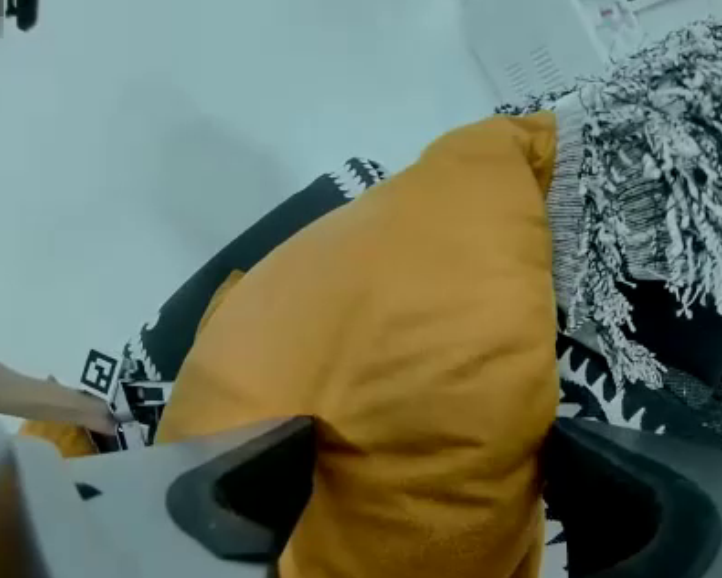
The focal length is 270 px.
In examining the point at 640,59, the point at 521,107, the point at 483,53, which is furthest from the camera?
the point at 483,53

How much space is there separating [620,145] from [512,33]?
608 mm

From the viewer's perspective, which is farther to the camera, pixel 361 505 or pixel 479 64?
pixel 479 64

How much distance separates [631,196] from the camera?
7.0cm

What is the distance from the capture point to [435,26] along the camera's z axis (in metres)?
0.52

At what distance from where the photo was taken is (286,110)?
0.52 m

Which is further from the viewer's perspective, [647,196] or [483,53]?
[483,53]

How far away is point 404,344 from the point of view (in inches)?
3.19

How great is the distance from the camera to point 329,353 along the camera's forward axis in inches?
3.52

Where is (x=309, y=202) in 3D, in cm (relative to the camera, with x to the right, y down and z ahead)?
(-9.7, -15.8, 51.0)

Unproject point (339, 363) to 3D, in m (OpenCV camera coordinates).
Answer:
(-0.007, 0.023, 0.087)

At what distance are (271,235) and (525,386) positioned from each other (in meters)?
0.51

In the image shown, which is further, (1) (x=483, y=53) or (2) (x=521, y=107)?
(1) (x=483, y=53)

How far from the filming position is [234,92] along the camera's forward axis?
1.631ft

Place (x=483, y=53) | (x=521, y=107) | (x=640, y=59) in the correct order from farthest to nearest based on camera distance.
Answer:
1. (x=483, y=53)
2. (x=521, y=107)
3. (x=640, y=59)

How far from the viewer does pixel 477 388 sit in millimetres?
67

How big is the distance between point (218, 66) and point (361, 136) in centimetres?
34.2

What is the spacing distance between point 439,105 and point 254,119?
407 mm

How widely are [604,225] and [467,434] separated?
4.01 inches

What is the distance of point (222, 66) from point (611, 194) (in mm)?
704

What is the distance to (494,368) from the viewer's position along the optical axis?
6.7cm

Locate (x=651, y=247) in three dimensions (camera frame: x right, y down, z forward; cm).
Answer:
(10.5, -1.5, 6.6)

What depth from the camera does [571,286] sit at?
0.11m
